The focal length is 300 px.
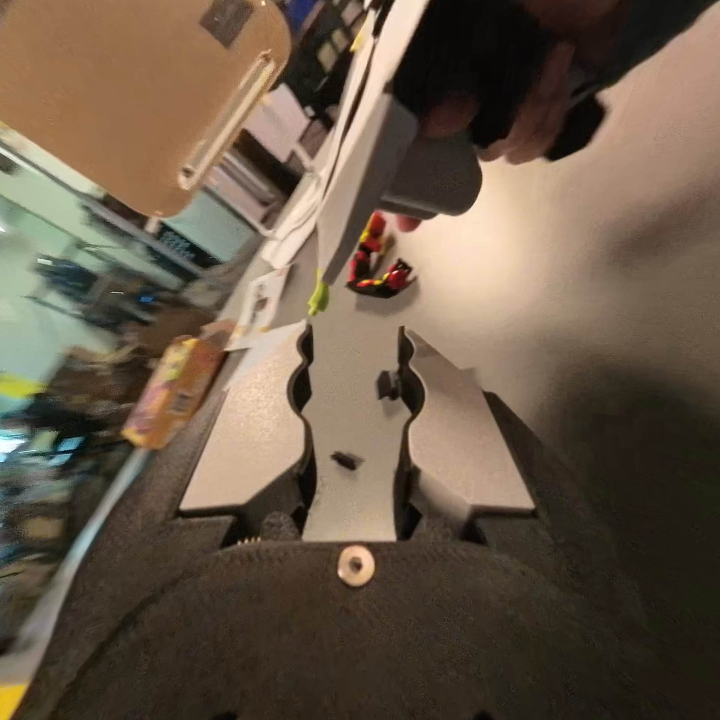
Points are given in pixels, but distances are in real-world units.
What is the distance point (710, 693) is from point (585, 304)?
5.51 inches

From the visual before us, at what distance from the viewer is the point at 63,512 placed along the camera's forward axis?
3.34 meters

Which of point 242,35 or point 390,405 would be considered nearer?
point 390,405

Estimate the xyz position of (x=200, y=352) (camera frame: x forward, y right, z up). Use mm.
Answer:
(440, -233, 11)

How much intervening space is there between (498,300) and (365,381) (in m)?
0.11

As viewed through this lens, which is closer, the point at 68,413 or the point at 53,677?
the point at 53,677

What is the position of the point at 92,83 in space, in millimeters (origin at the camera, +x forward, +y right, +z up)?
(365, -323, 335)

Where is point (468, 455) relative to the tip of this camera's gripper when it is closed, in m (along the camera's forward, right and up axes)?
(-0.078, 0.026, -0.039)

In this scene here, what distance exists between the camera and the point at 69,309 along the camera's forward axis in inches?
184.76

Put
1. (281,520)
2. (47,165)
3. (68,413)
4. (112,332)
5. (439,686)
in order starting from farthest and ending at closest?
1. (112,332)
2. (47,165)
3. (68,413)
4. (281,520)
5. (439,686)

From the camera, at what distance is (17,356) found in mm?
4389

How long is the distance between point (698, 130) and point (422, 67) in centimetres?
17.1

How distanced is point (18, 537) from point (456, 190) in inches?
179.91

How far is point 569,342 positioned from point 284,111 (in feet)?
18.41

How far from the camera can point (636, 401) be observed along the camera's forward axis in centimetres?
12.3

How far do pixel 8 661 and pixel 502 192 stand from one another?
0.89 meters

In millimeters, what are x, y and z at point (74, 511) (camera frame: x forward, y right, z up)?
(3450, -3262, -1728)

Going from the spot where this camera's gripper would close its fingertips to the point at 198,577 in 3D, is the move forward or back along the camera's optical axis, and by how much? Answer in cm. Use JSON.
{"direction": "back", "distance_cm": 10.4}

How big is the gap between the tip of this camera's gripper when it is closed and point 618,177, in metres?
0.17

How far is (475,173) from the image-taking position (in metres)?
0.12

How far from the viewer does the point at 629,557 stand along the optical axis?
0.343ft

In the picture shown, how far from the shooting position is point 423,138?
111mm

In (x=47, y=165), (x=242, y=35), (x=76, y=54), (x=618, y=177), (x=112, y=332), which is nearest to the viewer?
(x=618, y=177)

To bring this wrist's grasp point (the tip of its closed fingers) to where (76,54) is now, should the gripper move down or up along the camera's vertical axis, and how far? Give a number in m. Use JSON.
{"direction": "up", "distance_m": 0.346}

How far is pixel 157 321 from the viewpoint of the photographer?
249.0 centimetres

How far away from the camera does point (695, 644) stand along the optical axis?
3.49 inches
